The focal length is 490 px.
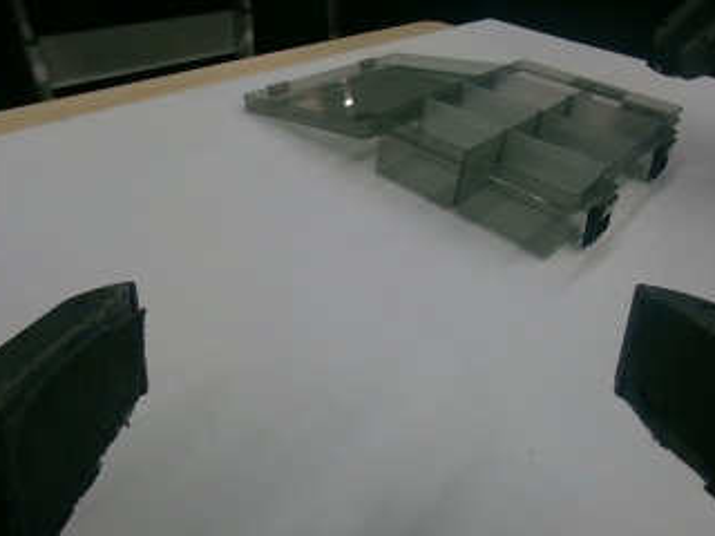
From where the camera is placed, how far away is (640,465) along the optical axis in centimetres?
18.0

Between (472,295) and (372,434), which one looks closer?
(372,434)

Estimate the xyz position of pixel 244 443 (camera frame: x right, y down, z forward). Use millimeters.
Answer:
(-41, 63, 171)

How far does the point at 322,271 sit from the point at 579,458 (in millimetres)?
138

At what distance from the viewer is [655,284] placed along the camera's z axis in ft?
0.870

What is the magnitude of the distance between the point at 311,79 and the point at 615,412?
374 mm

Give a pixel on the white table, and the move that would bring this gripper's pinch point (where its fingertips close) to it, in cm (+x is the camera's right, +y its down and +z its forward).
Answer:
(289, 291), offset (-3.9, 0.5, 12.1)

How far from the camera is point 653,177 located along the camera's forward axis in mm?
356

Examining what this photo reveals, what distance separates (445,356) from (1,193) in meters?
0.272

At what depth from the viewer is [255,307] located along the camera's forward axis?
224 mm

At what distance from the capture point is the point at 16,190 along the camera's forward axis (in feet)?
0.918

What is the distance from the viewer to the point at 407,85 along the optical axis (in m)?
0.464

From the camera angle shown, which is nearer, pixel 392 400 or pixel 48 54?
pixel 392 400

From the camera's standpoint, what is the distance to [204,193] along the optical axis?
0.295 meters

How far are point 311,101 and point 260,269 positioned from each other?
0.732ft

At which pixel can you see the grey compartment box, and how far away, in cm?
[521, 157], 30.1 cm

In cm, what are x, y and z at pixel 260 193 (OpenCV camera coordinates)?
(-6.1, -4.7, 30.1)

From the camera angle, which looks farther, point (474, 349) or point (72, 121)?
point (72, 121)

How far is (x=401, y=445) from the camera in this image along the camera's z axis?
17.7 centimetres
